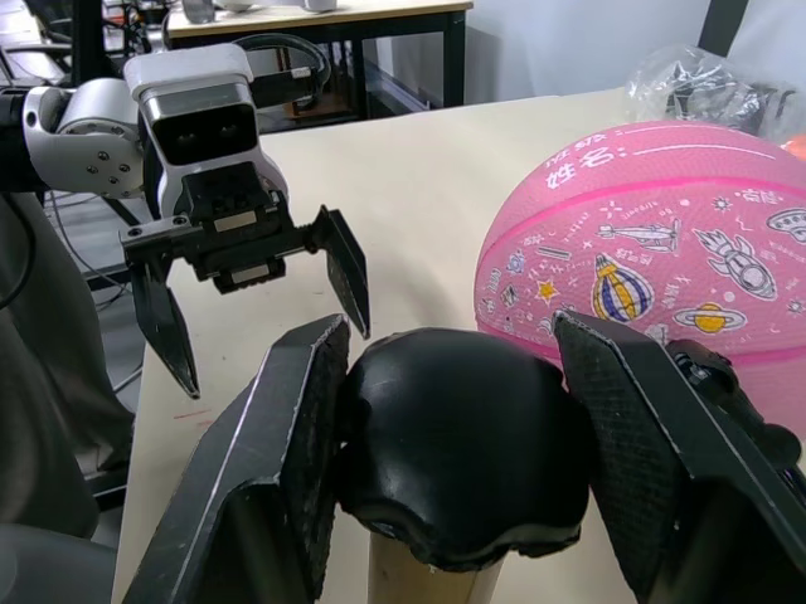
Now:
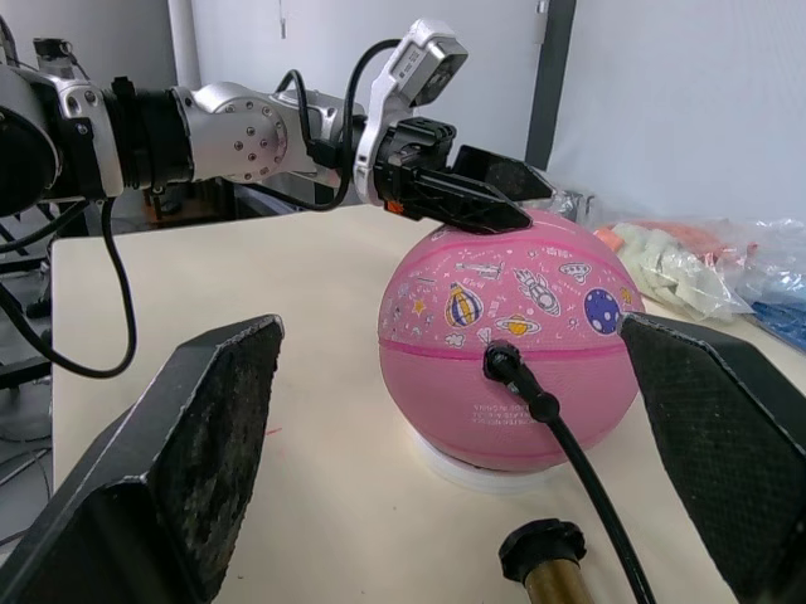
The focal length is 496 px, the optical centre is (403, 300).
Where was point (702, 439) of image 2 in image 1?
on the gripper
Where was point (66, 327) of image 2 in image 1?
hidden
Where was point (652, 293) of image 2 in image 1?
out of view
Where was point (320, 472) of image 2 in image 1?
hidden
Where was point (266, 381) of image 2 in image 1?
on the gripper
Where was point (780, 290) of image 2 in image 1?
out of view
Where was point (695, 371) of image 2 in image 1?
on the gripper
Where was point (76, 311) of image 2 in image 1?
hidden
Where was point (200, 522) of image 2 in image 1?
on the gripper
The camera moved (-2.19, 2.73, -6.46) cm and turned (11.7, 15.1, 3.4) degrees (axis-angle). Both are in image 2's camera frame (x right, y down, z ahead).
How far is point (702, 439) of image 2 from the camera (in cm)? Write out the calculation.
Match in image 1: it moves with the camera, so can't triangulate
Depth by eye ≈ 7.4 cm
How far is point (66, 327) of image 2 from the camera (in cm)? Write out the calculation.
Match in image 1: hidden, so can't triangulate
Depth by eye ≈ 45.7 cm
